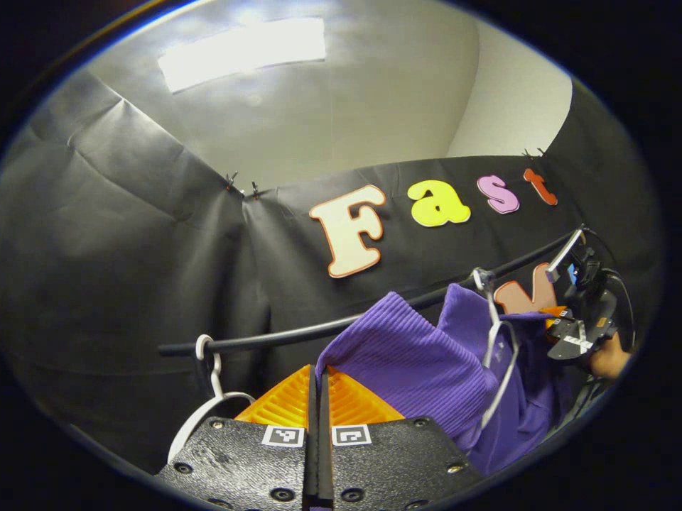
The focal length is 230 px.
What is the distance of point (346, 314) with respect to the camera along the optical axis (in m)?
0.623

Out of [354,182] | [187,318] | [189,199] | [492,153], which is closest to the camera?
[187,318]

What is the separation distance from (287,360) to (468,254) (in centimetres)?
65.7

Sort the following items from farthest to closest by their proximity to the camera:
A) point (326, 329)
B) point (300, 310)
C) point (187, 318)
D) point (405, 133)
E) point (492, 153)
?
point (405, 133), point (492, 153), point (300, 310), point (187, 318), point (326, 329)

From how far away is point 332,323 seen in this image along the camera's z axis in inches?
8.71

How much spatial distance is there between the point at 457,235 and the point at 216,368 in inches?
30.03

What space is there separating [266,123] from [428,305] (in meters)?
1.617

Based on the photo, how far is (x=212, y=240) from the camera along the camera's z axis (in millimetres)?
516

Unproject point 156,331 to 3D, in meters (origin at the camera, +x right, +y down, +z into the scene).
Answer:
(-0.296, 0.141, 0.258)

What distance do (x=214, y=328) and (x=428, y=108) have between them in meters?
2.072

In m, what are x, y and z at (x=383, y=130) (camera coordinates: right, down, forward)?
(0.368, -1.145, 1.557)

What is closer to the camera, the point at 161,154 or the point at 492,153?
the point at 161,154

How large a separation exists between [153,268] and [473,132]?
229.0cm

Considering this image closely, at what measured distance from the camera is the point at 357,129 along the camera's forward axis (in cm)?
150.9

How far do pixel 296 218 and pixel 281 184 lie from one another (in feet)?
0.731

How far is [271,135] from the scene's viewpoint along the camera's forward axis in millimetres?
1363

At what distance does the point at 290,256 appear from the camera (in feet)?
2.321

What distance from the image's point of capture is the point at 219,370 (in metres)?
0.200

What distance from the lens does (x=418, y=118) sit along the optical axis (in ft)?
4.835

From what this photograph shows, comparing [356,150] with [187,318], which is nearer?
[187,318]

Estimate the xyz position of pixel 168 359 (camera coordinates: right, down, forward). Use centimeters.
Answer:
(-27.9, 19.7, 25.5)

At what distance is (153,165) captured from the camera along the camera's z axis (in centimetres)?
34.8

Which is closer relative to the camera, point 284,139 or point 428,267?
point 428,267
